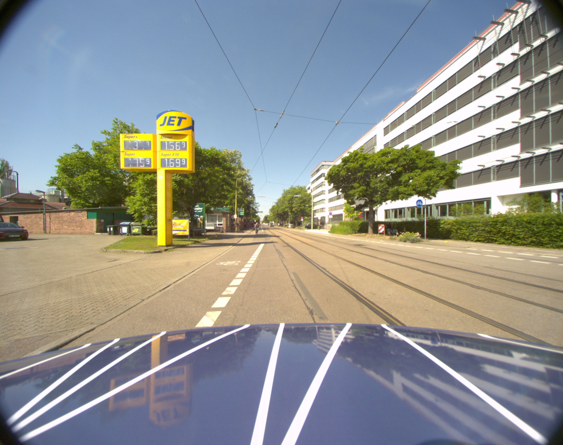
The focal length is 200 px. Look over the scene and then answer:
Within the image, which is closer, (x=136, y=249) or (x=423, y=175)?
(x=136, y=249)

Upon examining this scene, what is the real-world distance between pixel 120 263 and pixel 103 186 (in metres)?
24.6

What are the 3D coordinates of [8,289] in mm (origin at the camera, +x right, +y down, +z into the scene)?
(-7139, 1676, 5153)

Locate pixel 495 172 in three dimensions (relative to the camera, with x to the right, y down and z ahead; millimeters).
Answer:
(21417, -5284, 19908)

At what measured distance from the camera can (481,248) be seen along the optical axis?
11.9 meters

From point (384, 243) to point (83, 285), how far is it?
16.8 metres

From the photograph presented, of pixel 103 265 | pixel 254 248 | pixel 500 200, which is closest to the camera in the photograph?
pixel 103 265

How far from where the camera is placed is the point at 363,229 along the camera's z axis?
29.9 m

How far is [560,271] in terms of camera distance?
6.51 metres

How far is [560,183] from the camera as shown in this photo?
15501mm

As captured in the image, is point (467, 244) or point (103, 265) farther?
point (467, 244)

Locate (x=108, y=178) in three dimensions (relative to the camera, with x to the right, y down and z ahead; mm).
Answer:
(-22932, -6110, 25977)

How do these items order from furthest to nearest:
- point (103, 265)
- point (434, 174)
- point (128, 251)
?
point (434, 174), point (128, 251), point (103, 265)

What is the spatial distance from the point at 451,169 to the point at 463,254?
8.91 metres

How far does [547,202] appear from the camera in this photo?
14.2 m

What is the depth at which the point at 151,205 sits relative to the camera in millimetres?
15444

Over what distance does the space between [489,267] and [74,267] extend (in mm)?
15672

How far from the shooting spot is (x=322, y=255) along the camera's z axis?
10234 mm

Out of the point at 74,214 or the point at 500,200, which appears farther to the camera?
the point at 74,214

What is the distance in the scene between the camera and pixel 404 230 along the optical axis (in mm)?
21292

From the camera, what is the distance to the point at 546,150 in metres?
16.2

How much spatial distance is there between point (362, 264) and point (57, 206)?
215 feet

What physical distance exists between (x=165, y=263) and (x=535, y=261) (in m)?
15.5
